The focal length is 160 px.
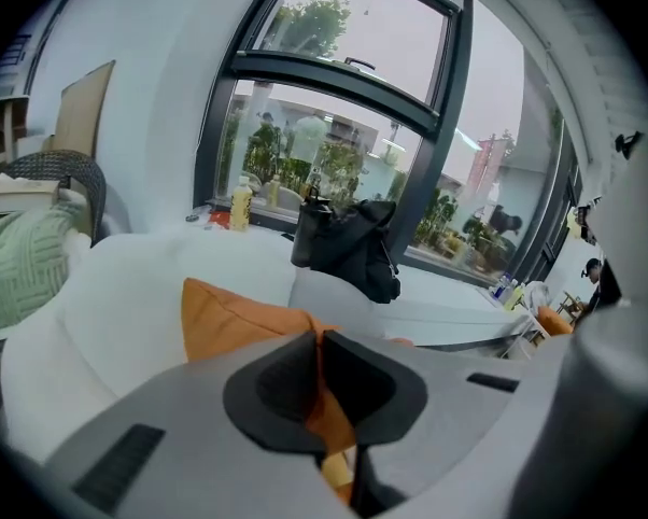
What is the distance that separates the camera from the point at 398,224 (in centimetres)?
70.3

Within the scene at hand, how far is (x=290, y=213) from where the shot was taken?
28.67 inches

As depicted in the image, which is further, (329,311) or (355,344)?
(329,311)

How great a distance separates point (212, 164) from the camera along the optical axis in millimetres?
554

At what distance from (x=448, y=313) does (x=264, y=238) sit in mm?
857

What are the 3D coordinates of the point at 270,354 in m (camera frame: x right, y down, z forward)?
(-0.026, 0.047, 0.072)

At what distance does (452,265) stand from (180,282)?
4.350 feet

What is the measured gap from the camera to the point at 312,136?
1.939 ft

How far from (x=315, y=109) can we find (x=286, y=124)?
0.139 metres

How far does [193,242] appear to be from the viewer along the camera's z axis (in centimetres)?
24.4

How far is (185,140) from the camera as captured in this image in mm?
367

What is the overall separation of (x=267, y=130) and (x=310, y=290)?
0.696 meters

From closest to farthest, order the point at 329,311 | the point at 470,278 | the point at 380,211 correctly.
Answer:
the point at 329,311 < the point at 380,211 < the point at 470,278

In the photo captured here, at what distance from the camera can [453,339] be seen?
77.7 cm

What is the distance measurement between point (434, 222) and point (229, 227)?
0.986m

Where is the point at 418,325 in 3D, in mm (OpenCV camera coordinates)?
(407, 289, 627)

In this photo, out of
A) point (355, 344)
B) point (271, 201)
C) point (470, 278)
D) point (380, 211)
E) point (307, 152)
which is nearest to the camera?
point (355, 344)

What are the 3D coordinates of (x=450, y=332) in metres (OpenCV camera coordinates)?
(0.680, 0.397, 0.715)

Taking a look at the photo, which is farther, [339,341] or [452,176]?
[452,176]

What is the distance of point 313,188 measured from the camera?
0.412 m

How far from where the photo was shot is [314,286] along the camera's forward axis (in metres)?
0.347

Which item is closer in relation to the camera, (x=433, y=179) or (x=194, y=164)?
(x=194, y=164)

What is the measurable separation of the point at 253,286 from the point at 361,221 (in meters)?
0.330
